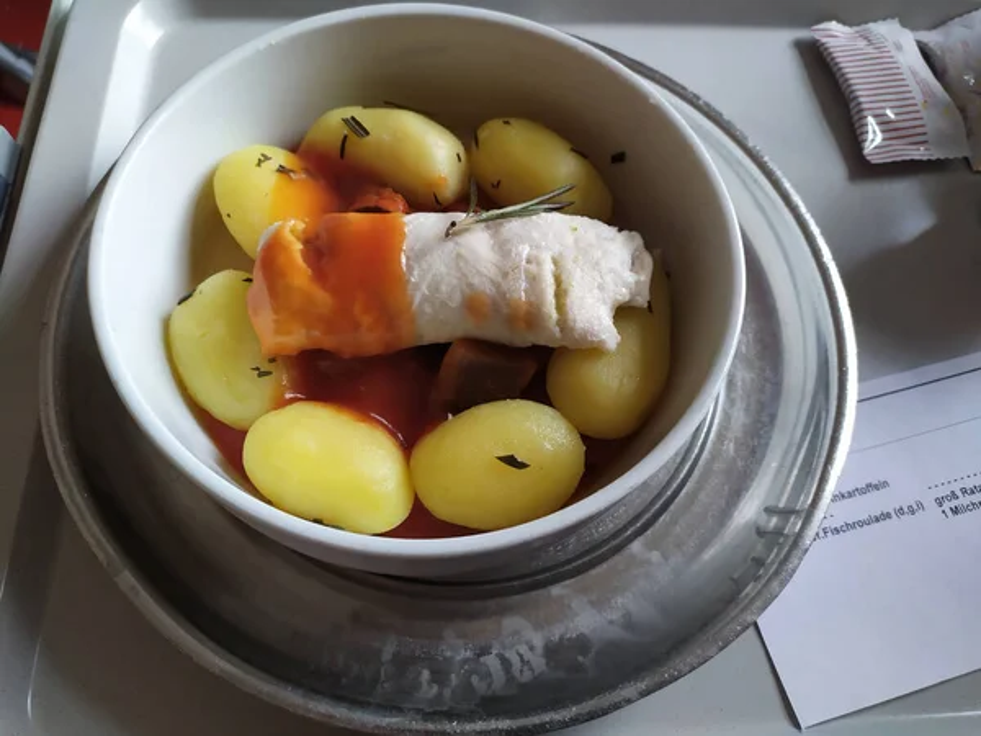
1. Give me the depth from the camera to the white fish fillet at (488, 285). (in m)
0.35 m
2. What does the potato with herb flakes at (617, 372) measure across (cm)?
3 cm
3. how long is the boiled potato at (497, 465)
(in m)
0.05 m
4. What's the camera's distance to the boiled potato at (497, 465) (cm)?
33 cm
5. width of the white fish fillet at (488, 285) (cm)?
3 cm
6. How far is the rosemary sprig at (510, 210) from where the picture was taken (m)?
0.36 m
